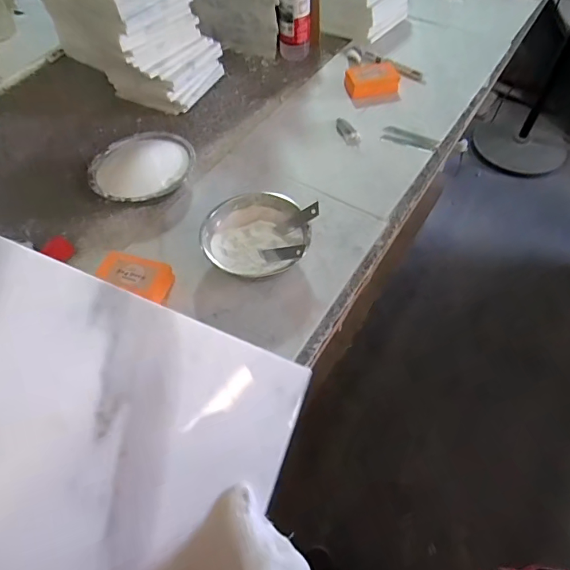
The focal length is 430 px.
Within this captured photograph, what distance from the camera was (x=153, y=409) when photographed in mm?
346

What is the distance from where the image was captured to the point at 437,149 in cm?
74.2

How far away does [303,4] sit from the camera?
84.7 cm

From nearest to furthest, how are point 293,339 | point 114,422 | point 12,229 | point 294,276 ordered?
point 114,422, point 293,339, point 294,276, point 12,229

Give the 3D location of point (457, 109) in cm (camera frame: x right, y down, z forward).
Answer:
(32.5, -33.0, 80.6)

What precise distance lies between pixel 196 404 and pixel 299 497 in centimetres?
97.8

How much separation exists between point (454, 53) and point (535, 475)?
1.204 m

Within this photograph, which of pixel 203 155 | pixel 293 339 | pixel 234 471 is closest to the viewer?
pixel 234 471

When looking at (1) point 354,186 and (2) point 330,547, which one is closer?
(1) point 354,186

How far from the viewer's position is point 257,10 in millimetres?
852

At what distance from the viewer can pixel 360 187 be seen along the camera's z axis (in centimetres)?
70.1

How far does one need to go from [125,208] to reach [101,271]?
15.9cm

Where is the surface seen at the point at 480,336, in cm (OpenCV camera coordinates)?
(63.8, 16.7, 139.6)

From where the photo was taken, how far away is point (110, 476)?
32.4 cm

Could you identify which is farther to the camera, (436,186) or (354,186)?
(436,186)

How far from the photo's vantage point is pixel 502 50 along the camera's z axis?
0.918 metres

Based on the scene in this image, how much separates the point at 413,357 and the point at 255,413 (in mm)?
1060

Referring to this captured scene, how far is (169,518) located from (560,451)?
52.05 inches

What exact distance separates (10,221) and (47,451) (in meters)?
0.505

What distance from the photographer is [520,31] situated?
967 mm

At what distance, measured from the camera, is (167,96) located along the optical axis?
0.786 meters

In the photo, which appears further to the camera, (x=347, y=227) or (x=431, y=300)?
(x=431, y=300)

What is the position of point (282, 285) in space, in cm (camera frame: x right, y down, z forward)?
(-0.4, 0.0, 58.6)
